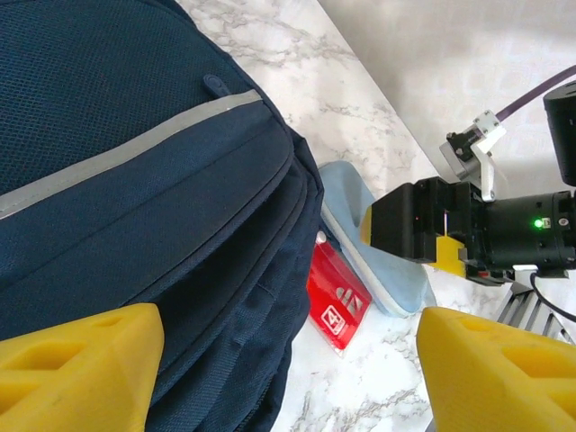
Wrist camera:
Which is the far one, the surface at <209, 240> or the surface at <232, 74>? The surface at <232, 74>
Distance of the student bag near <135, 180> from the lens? 14.5 cm
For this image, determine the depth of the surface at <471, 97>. 57.2 cm
